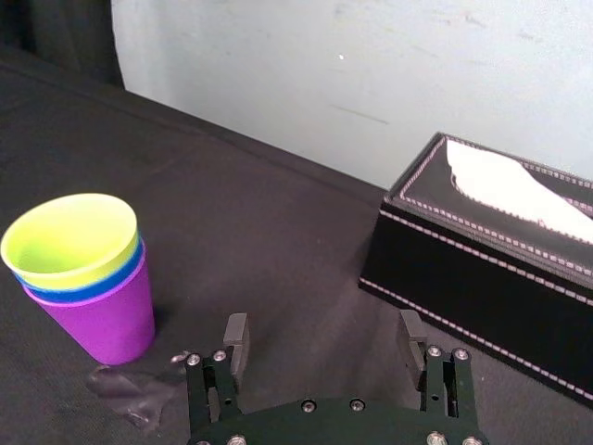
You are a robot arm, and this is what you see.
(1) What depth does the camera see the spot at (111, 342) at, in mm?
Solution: 221 mm
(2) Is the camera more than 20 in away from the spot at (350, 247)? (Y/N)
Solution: N
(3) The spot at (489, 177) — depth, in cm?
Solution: 25.6 cm
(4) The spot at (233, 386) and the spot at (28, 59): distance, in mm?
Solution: 744 mm
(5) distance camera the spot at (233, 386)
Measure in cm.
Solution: 14.7 cm
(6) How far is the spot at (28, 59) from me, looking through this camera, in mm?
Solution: 627 mm
